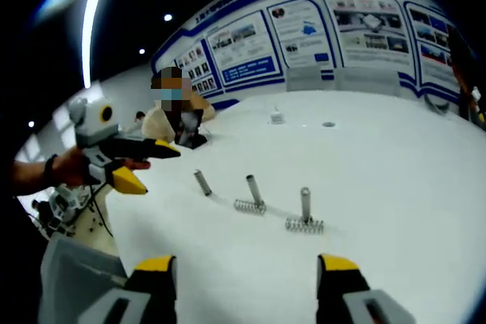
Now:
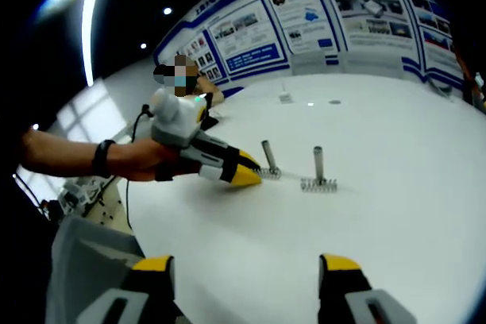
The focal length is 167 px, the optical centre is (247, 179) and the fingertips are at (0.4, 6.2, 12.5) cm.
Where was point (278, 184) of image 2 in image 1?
[262, 221]
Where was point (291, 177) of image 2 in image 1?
[275, 213]
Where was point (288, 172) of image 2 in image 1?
[273, 207]
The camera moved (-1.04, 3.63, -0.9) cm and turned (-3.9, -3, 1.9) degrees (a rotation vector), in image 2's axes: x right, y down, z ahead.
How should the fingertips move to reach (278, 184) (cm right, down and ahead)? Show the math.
Same point in image 1: (262, 221)
Lens distortion: small
Without the rotation = (262, 221) rotated by (3.9, 3, -1.9) degrees = (272, 209)
Parallax in y = 209 - 184 = 25 px
Pixels from centre = 209 - 179 = 30 px
Depth = (focal length · move down - pixels from centre · move ahead) / parallax = (167 · 3.63 - 30 · (-0.9)) / 25 = (606.21 - (-27)) / 25 = 633.21 / 25 = 25.3 cm
Right of the camera = (x - centre x) · depth / focal length = (278 - 247) · 25.3 / 167 = 4.7 cm
Down from the camera = (y - centre y) · depth / focal length = (184 - 179) · 25.3 / 167 = 0.8 cm
From the fingertips = (right, down, depth) - fingertips = (4.7, 0.8, 25.3) - (0.4, 6.2, 12.5) = (4.3, -5.4, 12.8) cm
Would the fingertips close on that exact spot? no
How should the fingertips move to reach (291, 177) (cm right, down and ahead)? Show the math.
Same point in image 1: (275, 213)
Lens distortion: small
Without the rotation = (275, 213) rotated by (3.9, 3, -1.9) degrees = (285, 201)
Parallax in y = 201 - 177 = 24 px
Pixels from centre = 201 - 179 = 22 px
Depth = (focal length · move down - pixels from centre · move ahead) / parallax = (167 · 3.63 - 22 · (-0.9)) / 24 = (606.21 - (-19.8)) / 24 = 626.01 / 24 = 26.1 cm
Right of the camera = (x - centre x) · depth / focal length = (291 - 247) · 26.1 / 167 = 6.9 cm
Down from the camera = (y - centre y) · depth / focal length = (177 - 179) · 26.1 / 167 = -0.3 cm
From the fingertips = (right, down, depth) - fingertips = (6.9, -0.3, 26.1) - (0.4, 6.2, 12.5) = (6.5, -6.5, 13.6) cm
Would the fingertips close on that exact spot? no
